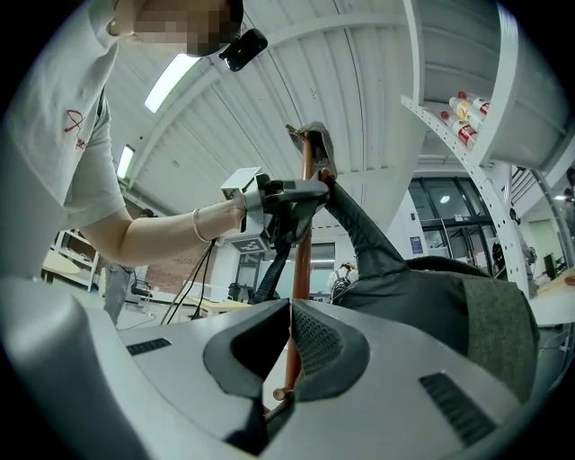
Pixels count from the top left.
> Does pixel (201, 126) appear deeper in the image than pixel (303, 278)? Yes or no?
Yes
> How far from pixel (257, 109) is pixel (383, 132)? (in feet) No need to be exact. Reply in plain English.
Pixel (257, 109) lies at a distance from pixel (383, 132) of about 5 ft.
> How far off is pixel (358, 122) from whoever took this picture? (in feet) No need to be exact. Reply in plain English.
The camera is separated from pixel (358, 122) by 4 ft.
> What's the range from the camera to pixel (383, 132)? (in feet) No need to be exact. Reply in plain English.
The picture puts pixel (383, 132) at a depth of 4 ft.
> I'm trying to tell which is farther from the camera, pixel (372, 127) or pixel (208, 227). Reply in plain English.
Ranking pixel (372, 127) and pixel (208, 227) by depth, the farther comes out as pixel (372, 127).
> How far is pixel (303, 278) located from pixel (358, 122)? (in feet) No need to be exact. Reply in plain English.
The estimated distance from pixel (358, 122) to pixel (303, 278) is 6 ft.
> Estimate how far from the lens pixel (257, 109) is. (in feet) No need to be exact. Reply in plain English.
Pixel (257, 109) has a depth from the camera of 4 ft.
